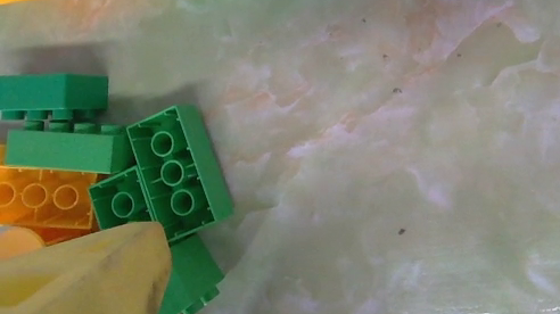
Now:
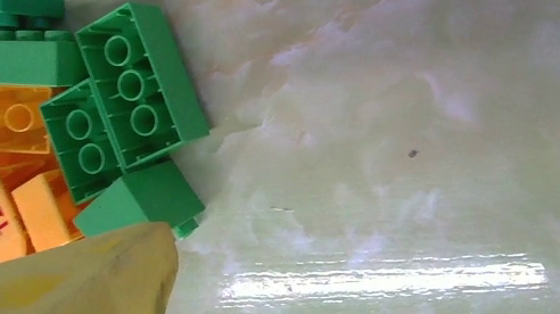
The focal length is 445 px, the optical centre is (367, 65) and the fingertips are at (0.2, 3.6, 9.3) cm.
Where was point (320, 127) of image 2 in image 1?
[326, 209]
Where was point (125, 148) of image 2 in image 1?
[164, 226]
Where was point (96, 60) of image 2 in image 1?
[142, 151]
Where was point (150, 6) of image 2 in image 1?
[189, 105]
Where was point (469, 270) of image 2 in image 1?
out of view
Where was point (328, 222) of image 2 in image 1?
[330, 288]
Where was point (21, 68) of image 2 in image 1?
[79, 157]
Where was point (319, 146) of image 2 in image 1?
[325, 224]
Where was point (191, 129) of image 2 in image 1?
[221, 209]
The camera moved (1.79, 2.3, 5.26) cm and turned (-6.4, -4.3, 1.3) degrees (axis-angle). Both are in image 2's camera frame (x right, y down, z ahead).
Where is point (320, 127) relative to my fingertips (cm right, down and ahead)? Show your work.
Match in image 1: (326, 209)
Lens distortion: small
Corrected for the turn = (326, 209) rotated by (6.4, 4.3, -1.3) degrees = (363, 156)
Disparity in x = 363 - 320 = 43 px
Pixels from centre = 363 - 367 = -4 px
Depth = (focal length × move right - pixels from centre × move ahead) / disparity = (445 × 1.79 - (-4) × 5.26) / 43 = (796.55 - (-21.04)) / 43 = 817.59 / 43 = 19.0 cm
Right of the camera = (x - centre x) × depth / focal length = (320 - 367) × 19.0 / 445 = -2.0 cm
Down from the camera = (y - centre y) × depth / focal length = (127 - 65) × 19.0 / 445 = 2.6 cm
Offset = (right, down, depth) - fingertips = (-2.0, 2.6, 19.0) - (0.2, 3.6, 9.3) = (-2.2, -1.0, 9.7) cm
Between the fingers? no
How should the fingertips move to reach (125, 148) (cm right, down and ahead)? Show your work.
Match in image 1: (164, 226)
Lens distortion: small
Corrected for the turn = (164, 226) rotated by (6.4, 4.3, -1.3) degrees = (212, 172)
Disparity in x = 212 - 125 = 87 px
Pixels from centre = 212 - 367 = -155 px
Depth = (focal length × move right - pixels from centre × move ahead) / disparity = (445 × 1.79 - (-155) × 5.26) / 87 = (796.55 - (-815.3)) / 87 = 1611.85 / 87 = 18.5 cm
Right of the camera = (x - centre x) × depth / focal length = (125 - 367) × 18.5 / 445 = -10.1 cm
Down from the camera = (y - centre y) × depth / focal length = (148 - 65) × 18.5 / 445 = 3.5 cm
Offset = (right, down, depth) - fingertips = (-10.1, 3.5, 18.5) - (0.2, 3.6, 9.3) = (-10.3, -0.1, 9.2) cm
Between the fingers? no
